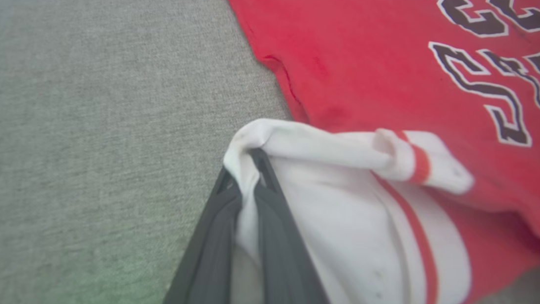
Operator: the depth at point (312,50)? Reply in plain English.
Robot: As far as I can tell, point (312,50) is 12.9 cm from the camera.
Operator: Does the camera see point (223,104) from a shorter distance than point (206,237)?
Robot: Nope
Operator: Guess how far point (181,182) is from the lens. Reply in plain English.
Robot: Point (181,182) sits 9.6 cm from the camera.
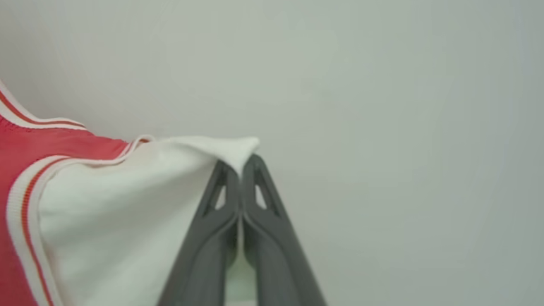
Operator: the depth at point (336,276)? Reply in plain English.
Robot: As far as I can tell, point (336,276) is 34.8 cm from the camera.
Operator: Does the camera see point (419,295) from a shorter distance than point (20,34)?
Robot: Nope
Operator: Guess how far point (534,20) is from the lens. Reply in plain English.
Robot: Point (534,20) sits 26.3 cm from the camera.
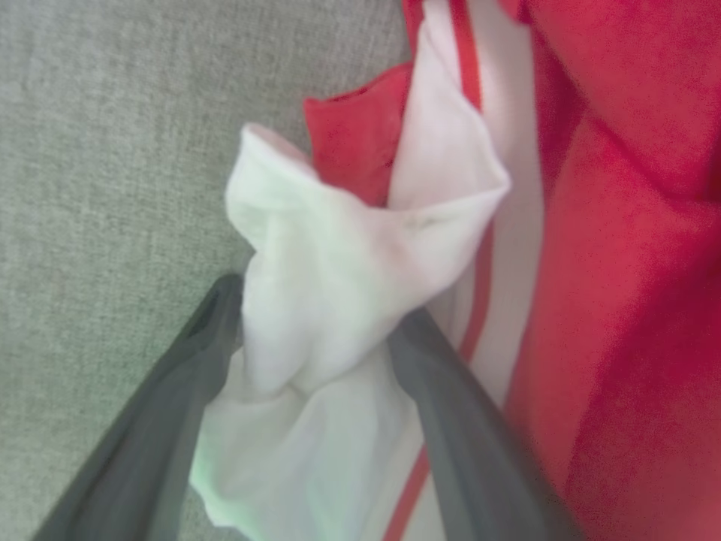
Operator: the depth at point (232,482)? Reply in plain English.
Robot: As far as I can tell, point (232,482) is 9.0 cm from the camera.
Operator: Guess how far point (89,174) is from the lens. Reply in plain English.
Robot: Point (89,174) sits 7.7 cm from the camera.
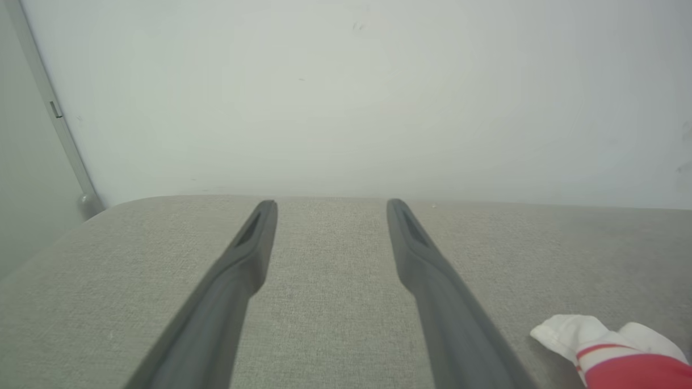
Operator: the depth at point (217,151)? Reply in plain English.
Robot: As far as I can tell, point (217,151) is 61.8 cm from the camera.
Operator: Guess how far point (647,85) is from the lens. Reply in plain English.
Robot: Point (647,85) sits 51.1 cm from the camera.
